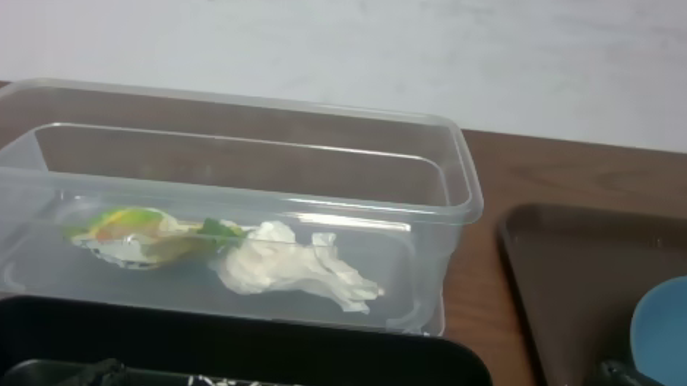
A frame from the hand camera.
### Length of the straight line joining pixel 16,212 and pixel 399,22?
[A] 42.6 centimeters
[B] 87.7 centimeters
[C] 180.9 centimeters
[A]

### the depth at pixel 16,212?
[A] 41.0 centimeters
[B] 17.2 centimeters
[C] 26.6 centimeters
[C]

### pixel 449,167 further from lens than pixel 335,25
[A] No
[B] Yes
[A]

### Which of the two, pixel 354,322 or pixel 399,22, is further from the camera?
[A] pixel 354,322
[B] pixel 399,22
[B]

